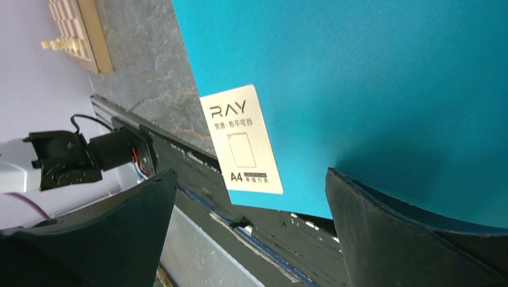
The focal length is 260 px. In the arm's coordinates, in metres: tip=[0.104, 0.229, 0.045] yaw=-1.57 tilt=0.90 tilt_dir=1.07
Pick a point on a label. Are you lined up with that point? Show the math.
Label: at (232, 109)
Where the gripper would land, going straight down: (287, 154)
Gap right in the image ≈ -0.048 m
Gap up in the image ≈ 0.020 m
Image right, in the arm's axes = (cos(yaw), sin(yaw)) = (cos(-1.57), sin(-1.57)) = (0.001, -1.000)
Image up, in the arm's axes = (-sin(yaw), cos(yaw)) = (1.000, 0.001)
Move = gap right × image right + gap up × image up = -0.048 × (0.001, -1.000) + 0.020 × (1.000, 0.001) = (0.020, 0.048) m
Target = tip + move = (0.104, 0.229) + (0.020, 0.048) = (0.124, 0.277) m
Distance to move = √(0.020² + 0.048²) = 0.052 m
Lined up (within 0.02 m)? 0.052 ≥ 0.02, so no
